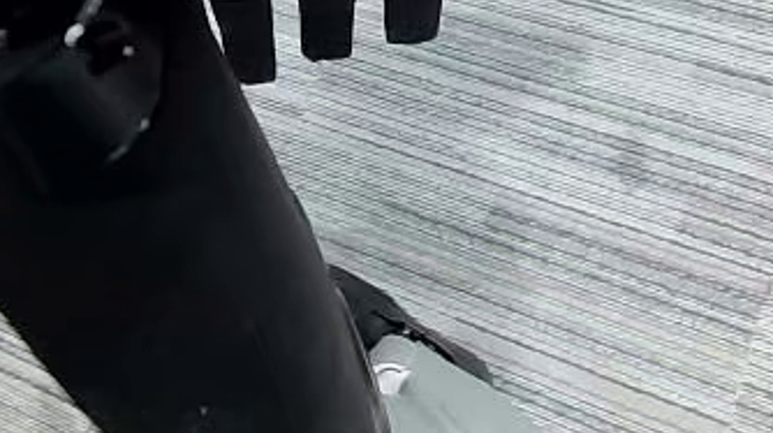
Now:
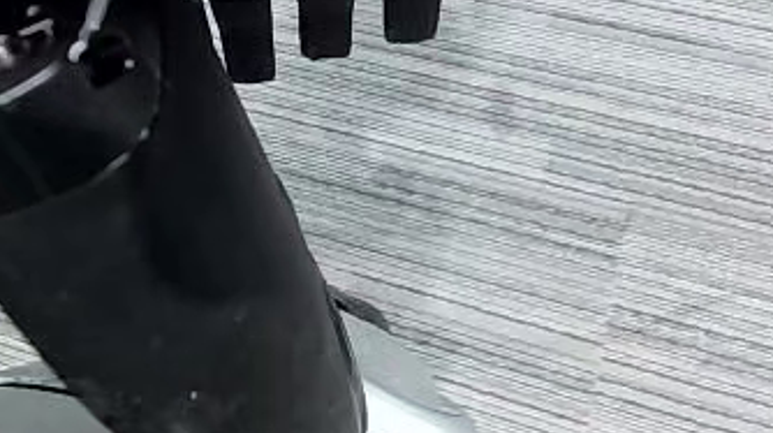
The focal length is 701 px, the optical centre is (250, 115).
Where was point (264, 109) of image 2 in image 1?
[370, 138]
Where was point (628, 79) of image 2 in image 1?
out of view
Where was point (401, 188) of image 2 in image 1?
[514, 234]
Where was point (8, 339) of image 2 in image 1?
hidden
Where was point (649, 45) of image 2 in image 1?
out of view
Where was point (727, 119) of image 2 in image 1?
out of view
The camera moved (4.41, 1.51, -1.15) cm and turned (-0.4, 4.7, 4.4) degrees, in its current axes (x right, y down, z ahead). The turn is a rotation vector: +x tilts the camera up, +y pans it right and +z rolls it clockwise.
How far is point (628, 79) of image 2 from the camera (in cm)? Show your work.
In image 1: out of view, so can't triangulate
Estimated depth ≈ 58.9 cm
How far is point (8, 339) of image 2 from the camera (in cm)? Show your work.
In image 1: hidden, so can't triangulate
Estimated depth ≈ 61.3 cm
